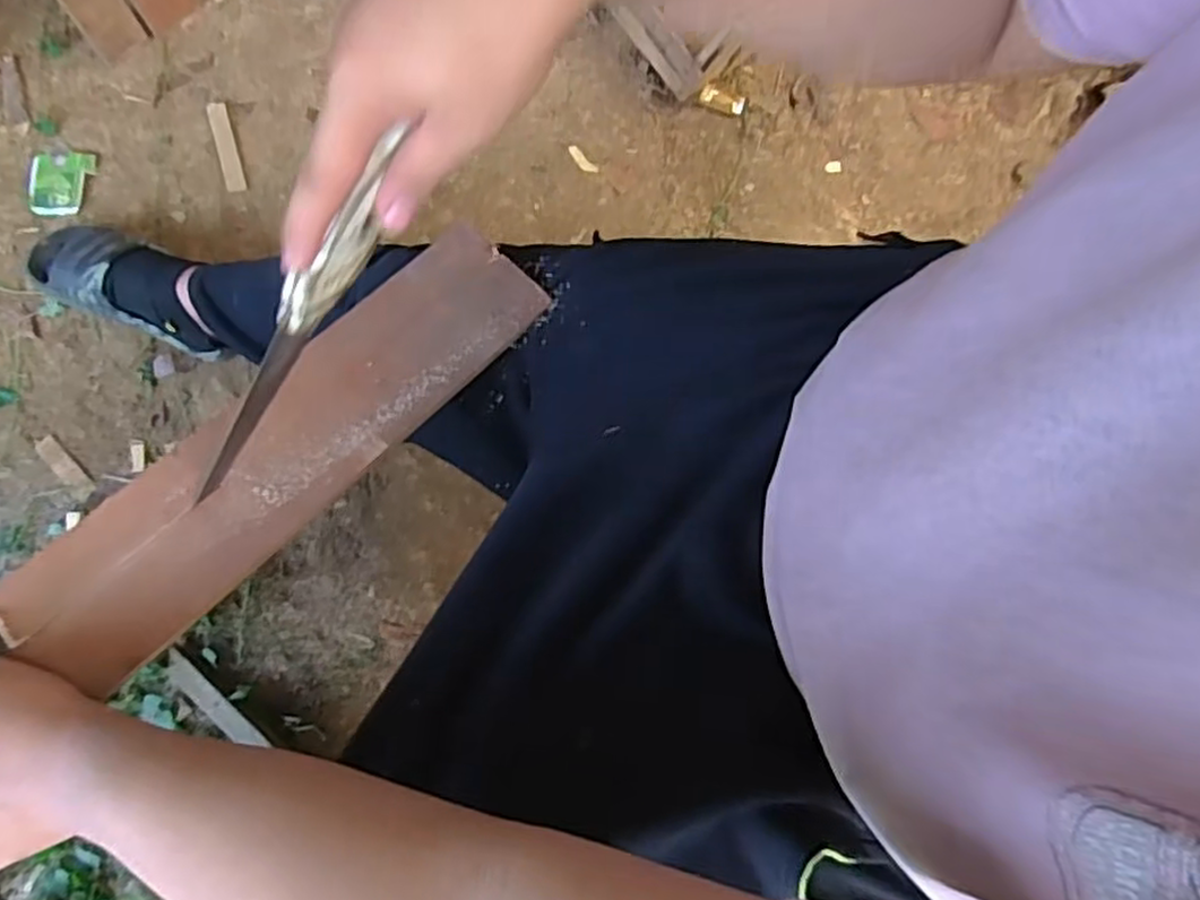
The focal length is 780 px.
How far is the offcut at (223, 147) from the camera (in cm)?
110.0
